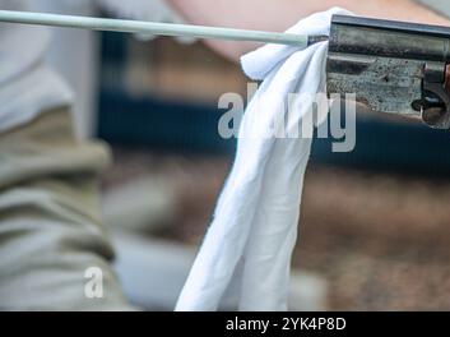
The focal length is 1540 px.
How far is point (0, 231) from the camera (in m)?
1.264
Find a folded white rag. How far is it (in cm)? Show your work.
Position in the image: (263, 184)
Opposite edges: (214, 309), (311, 15)
Size in pixels = sqrt((311 - 214)**2 + (309 - 15)**2) = 310 px
Real size ~ 22.0 cm
Depth = focal length * real size / size in pixels = 1540 * 22.0 / 310 = 109.3 cm
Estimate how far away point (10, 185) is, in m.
1.292
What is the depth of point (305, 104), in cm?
108.1
